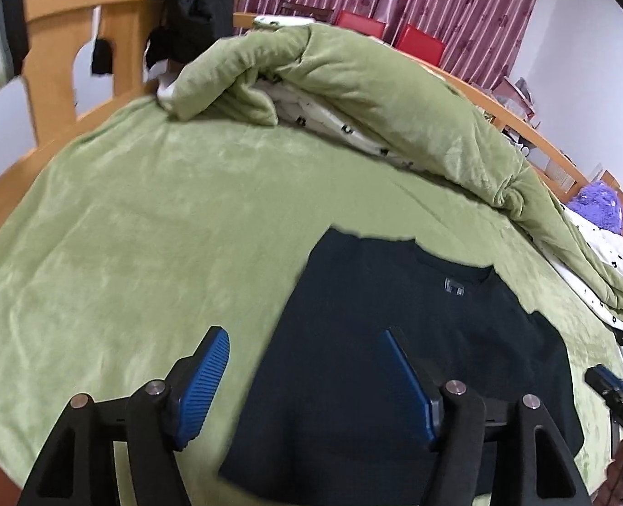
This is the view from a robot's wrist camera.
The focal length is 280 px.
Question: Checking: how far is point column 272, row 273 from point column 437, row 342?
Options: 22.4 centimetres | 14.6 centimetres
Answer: 22.4 centimetres

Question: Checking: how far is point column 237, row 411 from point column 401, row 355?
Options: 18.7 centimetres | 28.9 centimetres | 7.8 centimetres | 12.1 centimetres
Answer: 18.7 centimetres

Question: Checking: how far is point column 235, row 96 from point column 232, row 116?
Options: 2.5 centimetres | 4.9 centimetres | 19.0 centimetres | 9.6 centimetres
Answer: 4.9 centimetres

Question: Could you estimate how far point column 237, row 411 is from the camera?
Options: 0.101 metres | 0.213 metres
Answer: 0.213 metres

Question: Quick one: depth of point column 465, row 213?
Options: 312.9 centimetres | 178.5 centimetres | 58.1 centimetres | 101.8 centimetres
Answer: 58.1 centimetres

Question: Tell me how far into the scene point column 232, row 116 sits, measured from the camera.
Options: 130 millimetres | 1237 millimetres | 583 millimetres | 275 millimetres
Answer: 583 millimetres

